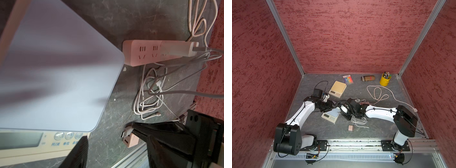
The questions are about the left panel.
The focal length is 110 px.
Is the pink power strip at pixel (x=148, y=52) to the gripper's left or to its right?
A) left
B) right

B

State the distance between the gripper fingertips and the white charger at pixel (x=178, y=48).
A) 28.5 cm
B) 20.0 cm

B

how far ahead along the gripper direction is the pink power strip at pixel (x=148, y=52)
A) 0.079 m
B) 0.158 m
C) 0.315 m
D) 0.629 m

B

